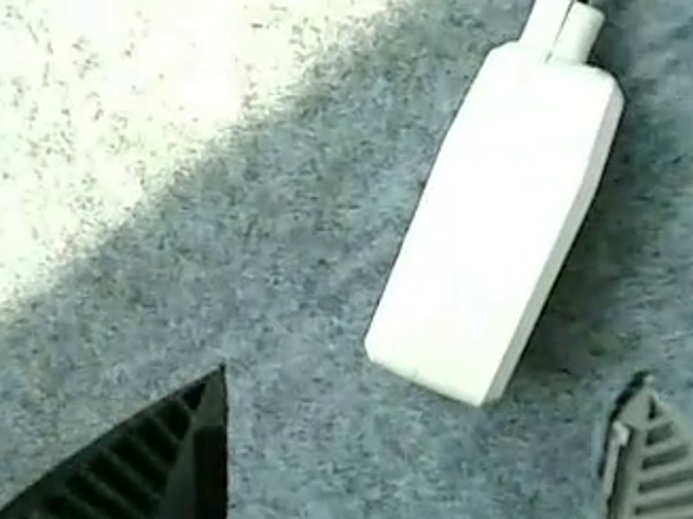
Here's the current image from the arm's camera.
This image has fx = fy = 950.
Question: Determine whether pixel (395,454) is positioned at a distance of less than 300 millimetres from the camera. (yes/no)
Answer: yes

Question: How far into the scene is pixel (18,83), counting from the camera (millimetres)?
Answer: Looks like 186 millimetres.

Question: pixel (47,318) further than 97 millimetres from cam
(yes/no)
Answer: yes

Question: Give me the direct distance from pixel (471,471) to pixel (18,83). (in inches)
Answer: roughly 4.6 inches

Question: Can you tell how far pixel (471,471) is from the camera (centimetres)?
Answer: That's 17.9 centimetres.

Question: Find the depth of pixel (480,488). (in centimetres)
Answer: 18.0 centimetres from the camera.

